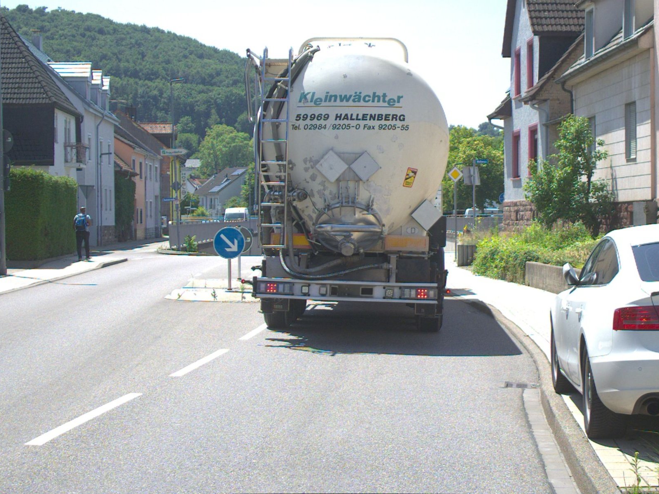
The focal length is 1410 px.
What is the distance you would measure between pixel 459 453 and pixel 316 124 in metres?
8.38

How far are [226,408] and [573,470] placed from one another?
351cm

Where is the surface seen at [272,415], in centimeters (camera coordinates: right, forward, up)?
(-45, 1116, -133)

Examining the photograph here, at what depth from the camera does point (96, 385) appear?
12860 mm

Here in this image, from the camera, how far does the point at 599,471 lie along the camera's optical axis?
26.9 feet

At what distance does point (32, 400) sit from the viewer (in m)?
11.8

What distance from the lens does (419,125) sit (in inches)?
678

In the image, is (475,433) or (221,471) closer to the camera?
(221,471)

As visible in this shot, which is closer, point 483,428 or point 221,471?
point 221,471

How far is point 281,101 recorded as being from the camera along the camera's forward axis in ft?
57.0

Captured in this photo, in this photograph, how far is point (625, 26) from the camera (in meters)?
36.6

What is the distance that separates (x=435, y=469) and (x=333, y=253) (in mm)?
9111

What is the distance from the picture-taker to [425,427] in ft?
34.8

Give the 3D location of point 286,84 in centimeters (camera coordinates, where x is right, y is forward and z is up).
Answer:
(-53, 1744, 200)

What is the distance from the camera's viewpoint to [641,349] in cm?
833

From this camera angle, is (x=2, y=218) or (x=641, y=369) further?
(x=2, y=218)

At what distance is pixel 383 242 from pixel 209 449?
8.50 m

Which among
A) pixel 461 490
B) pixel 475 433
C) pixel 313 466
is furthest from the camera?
pixel 475 433

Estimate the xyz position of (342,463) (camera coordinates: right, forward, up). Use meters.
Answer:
(0.08, 8.90, -1.36)

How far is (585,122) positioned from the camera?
35.8 meters

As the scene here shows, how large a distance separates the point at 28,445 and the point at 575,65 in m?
36.0

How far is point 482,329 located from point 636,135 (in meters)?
14.4

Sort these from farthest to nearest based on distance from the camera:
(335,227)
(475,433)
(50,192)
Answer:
1. (50,192)
2. (335,227)
3. (475,433)
